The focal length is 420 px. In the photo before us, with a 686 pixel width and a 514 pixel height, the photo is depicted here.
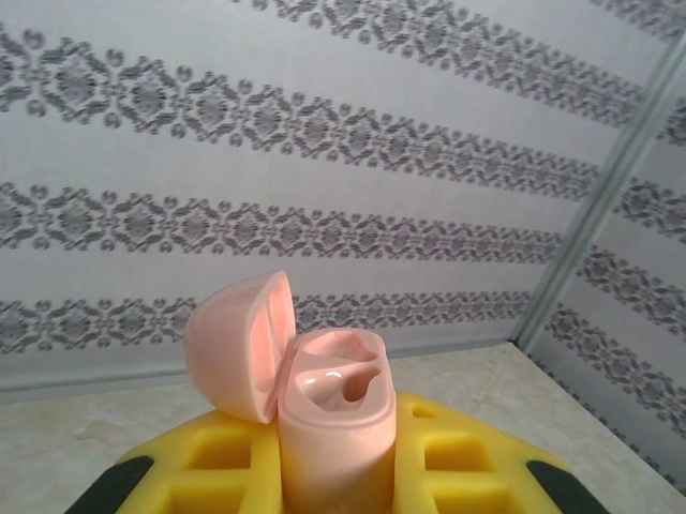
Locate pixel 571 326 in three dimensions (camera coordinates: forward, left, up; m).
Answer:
(0.822, -0.463, -0.129)

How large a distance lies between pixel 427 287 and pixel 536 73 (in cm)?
35.7

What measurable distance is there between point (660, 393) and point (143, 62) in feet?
2.867

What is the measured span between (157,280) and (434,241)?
1.336 feet

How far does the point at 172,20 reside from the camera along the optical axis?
1.242 ft

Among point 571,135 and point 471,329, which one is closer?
point 571,135

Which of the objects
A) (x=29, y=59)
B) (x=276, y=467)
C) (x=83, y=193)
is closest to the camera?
(x=276, y=467)

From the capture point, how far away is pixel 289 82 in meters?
0.450

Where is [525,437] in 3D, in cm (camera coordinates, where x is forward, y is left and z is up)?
(62.1, -28.2, -26.3)

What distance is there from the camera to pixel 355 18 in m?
0.445

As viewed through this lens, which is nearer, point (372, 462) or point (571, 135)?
point (372, 462)

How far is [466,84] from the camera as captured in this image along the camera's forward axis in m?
0.544

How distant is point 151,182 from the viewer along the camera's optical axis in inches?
17.36

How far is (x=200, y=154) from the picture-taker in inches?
17.64

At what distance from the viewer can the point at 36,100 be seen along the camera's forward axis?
36.5 cm

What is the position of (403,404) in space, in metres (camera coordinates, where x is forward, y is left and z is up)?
(0.080, -0.013, -0.027)

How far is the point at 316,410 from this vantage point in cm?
6.7

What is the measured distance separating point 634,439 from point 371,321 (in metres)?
0.503

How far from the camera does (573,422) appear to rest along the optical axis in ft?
2.244

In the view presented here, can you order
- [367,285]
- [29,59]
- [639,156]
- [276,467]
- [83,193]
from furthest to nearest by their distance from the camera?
[639,156]
[367,285]
[83,193]
[29,59]
[276,467]

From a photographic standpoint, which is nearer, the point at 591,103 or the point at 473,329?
the point at 591,103

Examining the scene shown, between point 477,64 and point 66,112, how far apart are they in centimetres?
46.9

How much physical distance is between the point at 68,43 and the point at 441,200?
0.481m
